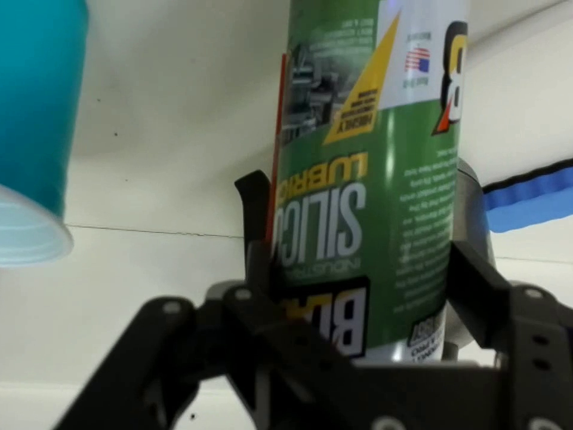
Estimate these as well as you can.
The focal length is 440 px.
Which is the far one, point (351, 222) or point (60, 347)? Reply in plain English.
Point (60, 347) is deeper.
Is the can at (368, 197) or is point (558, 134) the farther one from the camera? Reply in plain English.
Point (558, 134), it's more distant.
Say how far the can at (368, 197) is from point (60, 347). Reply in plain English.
Just about 36.8 cm.
